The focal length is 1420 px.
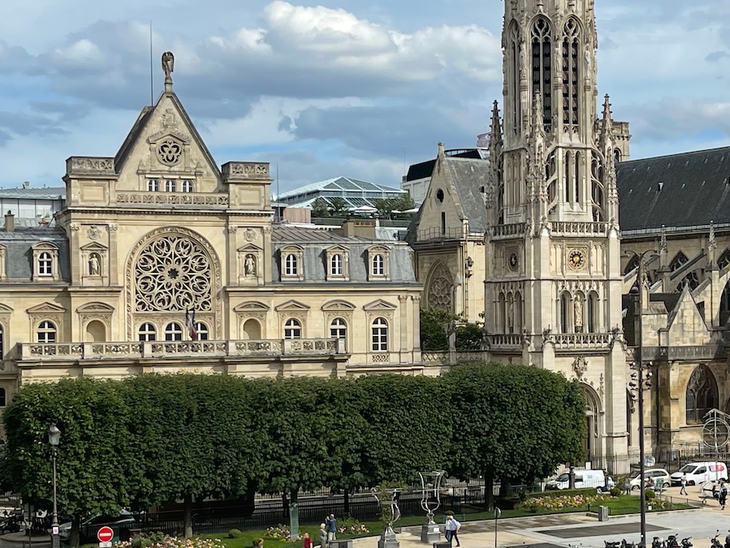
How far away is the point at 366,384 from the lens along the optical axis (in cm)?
6337

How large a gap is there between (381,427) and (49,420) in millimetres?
14362

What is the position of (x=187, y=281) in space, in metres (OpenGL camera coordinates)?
(-9.32, -0.40, -75.70)

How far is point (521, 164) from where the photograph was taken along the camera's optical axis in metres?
78.8

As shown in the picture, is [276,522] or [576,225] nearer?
[276,522]

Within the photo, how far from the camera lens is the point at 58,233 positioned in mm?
75611

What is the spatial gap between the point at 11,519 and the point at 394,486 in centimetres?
1652

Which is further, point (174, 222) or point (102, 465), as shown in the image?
point (174, 222)

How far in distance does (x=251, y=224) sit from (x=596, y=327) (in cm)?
2004

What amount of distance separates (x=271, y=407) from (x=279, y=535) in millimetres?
5900

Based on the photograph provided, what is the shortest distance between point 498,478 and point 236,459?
14080 mm

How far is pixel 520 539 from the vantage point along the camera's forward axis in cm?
5754

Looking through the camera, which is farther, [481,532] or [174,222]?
[174,222]

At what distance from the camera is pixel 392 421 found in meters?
62.5

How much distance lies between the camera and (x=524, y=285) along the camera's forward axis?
7786cm

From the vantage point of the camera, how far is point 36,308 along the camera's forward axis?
2887 inches

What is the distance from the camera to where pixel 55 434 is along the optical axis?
5130 cm

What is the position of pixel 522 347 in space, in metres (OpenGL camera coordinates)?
(8.67, -4.06, -77.62)

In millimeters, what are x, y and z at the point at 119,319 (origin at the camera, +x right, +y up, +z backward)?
(-12639, -2367, -74220)

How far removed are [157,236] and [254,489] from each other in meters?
18.6

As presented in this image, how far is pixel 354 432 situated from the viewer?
61.2 meters
